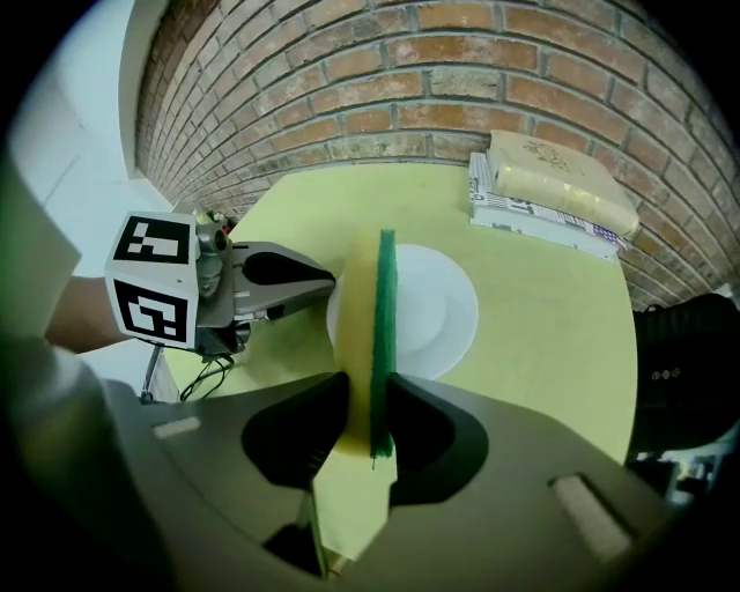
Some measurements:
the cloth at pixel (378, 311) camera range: 4.3 in
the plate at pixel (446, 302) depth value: 6.6 in
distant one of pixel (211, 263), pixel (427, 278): pixel (427, 278)
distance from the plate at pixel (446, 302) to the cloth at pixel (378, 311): 3.7 in
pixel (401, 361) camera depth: 6.1 in
